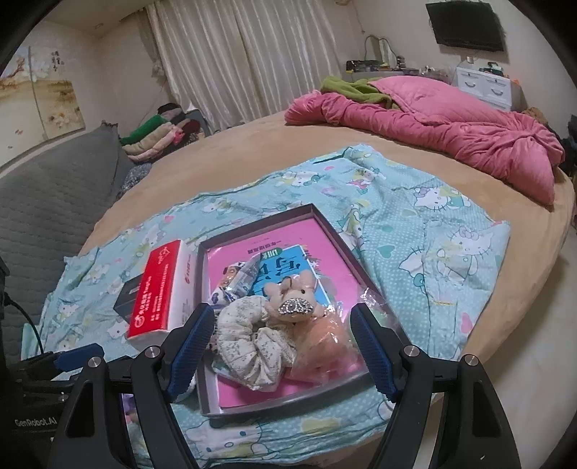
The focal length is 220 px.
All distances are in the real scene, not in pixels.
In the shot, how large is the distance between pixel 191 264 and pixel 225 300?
0.104 meters

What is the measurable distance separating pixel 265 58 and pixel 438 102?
2.506 m

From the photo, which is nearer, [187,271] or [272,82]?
[187,271]

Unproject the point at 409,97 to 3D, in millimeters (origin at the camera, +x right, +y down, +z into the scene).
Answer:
(526, -630, 670)

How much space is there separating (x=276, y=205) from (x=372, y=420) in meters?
0.450

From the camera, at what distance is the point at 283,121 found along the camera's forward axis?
1.263m

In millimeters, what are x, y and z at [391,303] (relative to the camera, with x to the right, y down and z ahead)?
(133, 70, 250)

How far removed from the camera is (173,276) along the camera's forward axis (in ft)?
0.912

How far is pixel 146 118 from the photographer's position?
6.580 ft

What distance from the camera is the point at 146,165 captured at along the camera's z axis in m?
1.464

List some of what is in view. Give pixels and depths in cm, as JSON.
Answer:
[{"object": "tray", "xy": [260, 224], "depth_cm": 41.4}, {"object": "scrunchie", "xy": [252, 346], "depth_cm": 19.0}]

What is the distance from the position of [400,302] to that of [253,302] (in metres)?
0.179

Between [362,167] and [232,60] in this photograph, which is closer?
[362,167]

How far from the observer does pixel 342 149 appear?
643mm

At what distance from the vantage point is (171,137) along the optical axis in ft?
5.224

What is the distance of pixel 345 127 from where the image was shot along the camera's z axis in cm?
85.9

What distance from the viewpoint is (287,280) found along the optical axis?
0.222 metres

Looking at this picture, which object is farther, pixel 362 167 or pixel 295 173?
pixel 295 173
